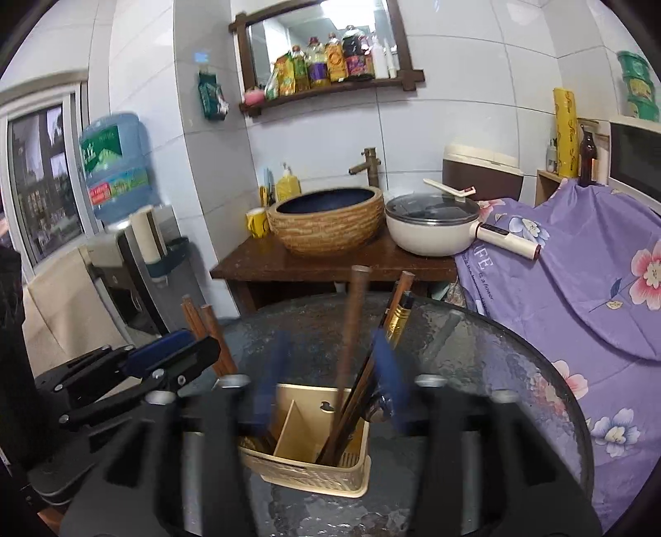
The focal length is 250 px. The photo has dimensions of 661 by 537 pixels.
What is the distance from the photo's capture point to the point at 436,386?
7.9cm

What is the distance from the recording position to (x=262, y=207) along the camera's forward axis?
1122mm

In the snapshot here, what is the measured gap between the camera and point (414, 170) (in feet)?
3.073

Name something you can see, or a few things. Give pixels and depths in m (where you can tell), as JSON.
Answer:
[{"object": "water dispenser", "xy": [120, 174]}, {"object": "purple flowered cloth", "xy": [578, 269]}, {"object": "beige slotted utensil basket", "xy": [314, 475], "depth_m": 0.153}, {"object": "round dark glass table", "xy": [496, 372]}]

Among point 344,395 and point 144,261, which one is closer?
point 344,395

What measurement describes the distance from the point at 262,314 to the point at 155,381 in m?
0.481

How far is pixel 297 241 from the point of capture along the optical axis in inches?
28.85

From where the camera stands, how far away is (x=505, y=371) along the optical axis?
31.0 centimetres

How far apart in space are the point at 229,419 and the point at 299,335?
0.432m

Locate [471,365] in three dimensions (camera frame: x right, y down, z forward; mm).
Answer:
(227, 160, 341)

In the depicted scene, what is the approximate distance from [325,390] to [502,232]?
0.571 m

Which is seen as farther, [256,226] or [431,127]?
[256,226]

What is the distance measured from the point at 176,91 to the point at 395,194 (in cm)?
94.1

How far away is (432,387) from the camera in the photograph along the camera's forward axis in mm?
79

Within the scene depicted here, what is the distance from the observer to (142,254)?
2.183 feet

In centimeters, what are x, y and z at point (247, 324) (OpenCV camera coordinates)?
(-18.3, 12.9, 53.2)

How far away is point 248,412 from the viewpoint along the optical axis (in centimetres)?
7.3

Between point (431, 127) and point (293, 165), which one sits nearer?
point (431, 127)
